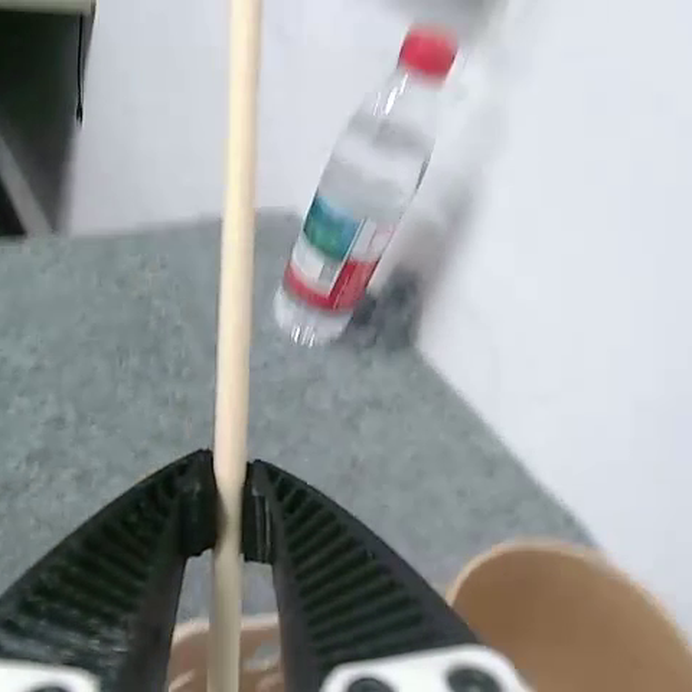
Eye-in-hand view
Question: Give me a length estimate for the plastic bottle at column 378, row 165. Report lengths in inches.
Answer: 8.9 in.

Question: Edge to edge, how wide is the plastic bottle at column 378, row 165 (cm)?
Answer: 5.8 cm.

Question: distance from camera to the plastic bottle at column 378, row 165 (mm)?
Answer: 407 mm.

